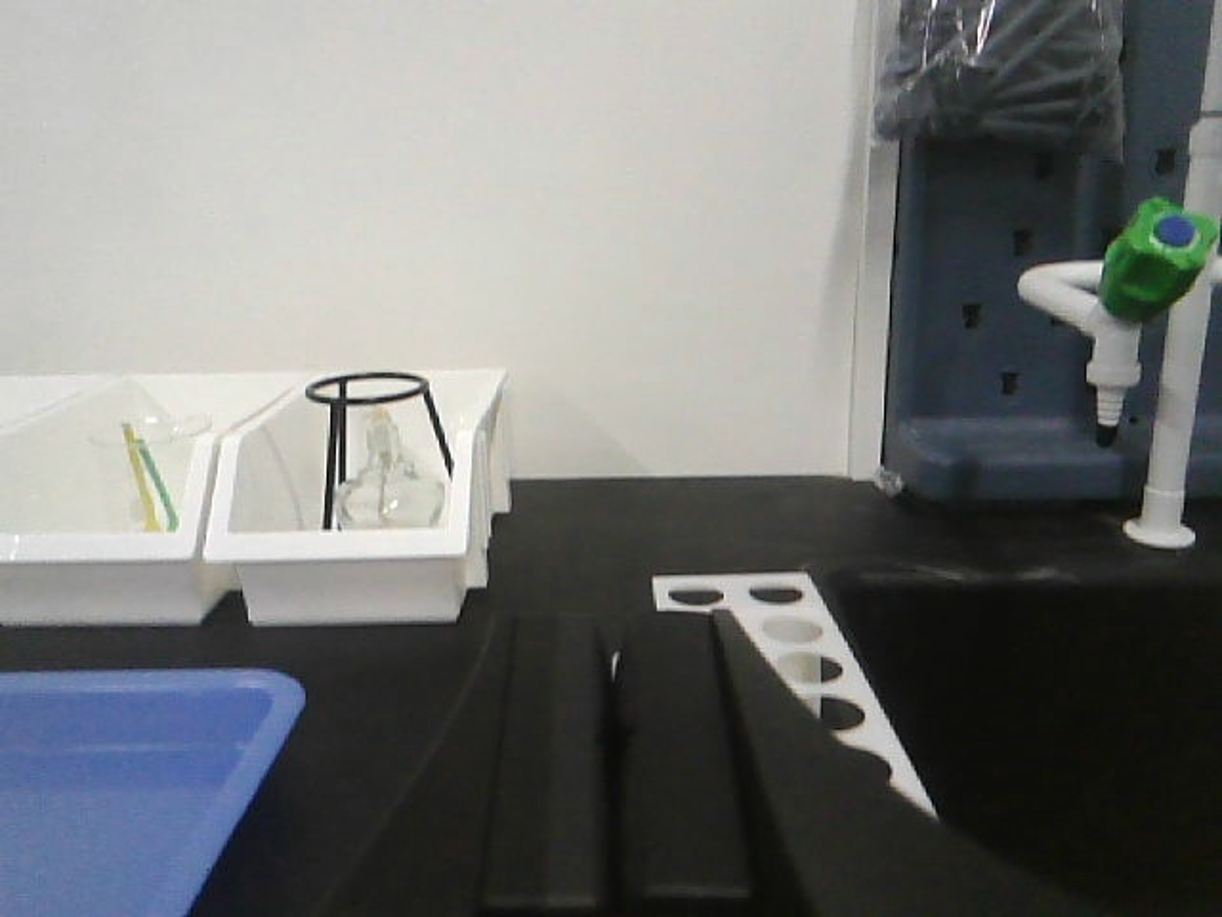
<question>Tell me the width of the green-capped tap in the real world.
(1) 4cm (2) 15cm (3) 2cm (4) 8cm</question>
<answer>1</answer>
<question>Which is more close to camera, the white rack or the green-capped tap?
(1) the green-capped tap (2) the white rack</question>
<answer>2</answer>
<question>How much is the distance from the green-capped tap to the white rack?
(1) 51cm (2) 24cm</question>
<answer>2</answer>
